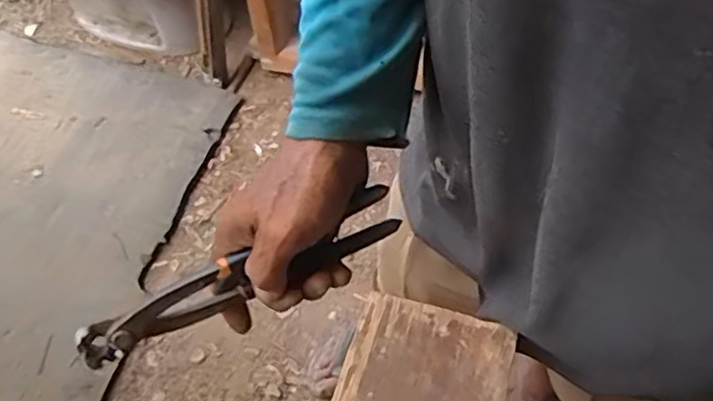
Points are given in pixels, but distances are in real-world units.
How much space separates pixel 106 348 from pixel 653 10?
36.9 cm

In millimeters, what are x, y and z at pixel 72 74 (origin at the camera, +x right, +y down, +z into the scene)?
(-712, -317, 1681)

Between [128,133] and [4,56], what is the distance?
0.495 metres

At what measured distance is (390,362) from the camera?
51.3cm

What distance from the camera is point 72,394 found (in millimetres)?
1268

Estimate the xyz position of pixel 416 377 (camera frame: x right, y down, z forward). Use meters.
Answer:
(0.048, 0.139, 0.503)

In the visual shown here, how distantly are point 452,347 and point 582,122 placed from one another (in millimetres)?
281

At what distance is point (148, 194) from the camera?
1.452 meters

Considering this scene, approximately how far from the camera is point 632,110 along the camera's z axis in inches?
9.79

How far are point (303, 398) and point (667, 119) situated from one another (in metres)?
1.080

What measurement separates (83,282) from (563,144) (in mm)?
1291

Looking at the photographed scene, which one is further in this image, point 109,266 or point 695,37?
point 109,266

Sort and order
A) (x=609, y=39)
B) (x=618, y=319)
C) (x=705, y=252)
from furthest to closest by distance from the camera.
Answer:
1. (x=618, y=319)
2. (x=705, y=252)
3. (x=609, y=39)

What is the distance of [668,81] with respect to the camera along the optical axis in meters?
0.227

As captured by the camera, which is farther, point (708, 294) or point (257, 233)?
point (257, 233)

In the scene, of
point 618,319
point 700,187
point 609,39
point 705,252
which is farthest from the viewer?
point 618,319

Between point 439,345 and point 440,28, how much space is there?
0.254 m

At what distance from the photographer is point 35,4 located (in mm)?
1852

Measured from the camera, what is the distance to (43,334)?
133.7 cm

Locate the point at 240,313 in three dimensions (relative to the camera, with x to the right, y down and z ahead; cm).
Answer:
(-8.0, 7.9, 45.4)

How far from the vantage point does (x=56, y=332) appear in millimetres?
1334

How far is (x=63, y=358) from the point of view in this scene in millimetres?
1311
